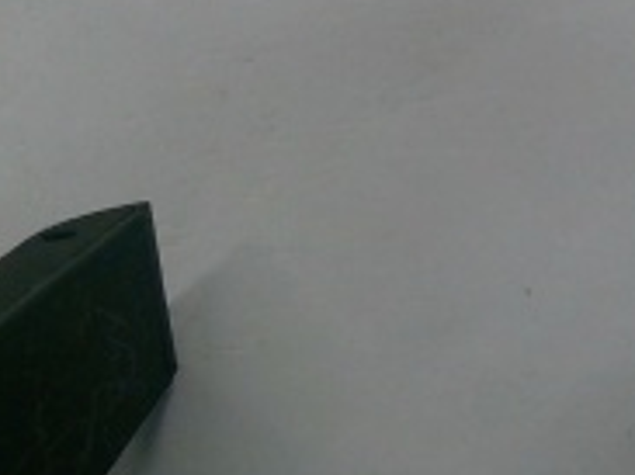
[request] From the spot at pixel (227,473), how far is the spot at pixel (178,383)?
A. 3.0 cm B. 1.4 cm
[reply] B
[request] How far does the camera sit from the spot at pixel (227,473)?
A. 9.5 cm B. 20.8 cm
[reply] A
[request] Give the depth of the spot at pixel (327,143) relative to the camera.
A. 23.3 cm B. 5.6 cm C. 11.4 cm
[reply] C
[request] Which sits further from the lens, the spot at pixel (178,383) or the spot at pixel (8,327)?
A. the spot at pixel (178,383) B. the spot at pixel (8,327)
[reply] A
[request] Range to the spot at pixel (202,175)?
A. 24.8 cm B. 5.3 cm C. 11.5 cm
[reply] C
